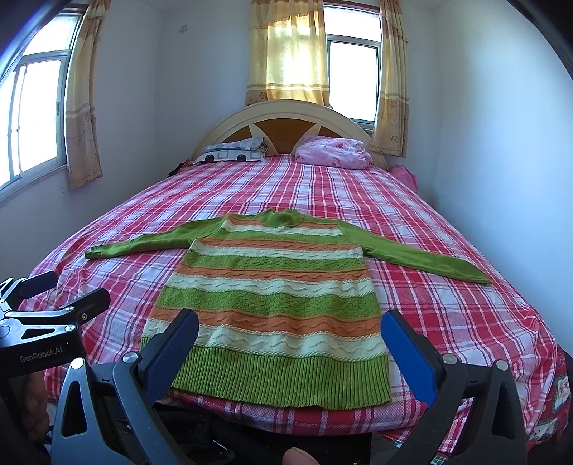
The distance from the camera to the surface at (x=320, y=198) comes out to 86.3cm.
The estimated depth of the surface at (x=440, y=105) from the camera is 148.4cm.
The surface at (x=288, y=314) lies at roughly 33.2cm from the camera.
The range from the camera to the surface at (x=416, y=322) is 31.8cm.
The surface at (x=144, y=174) lies at roughly 180.3cm from the camera.
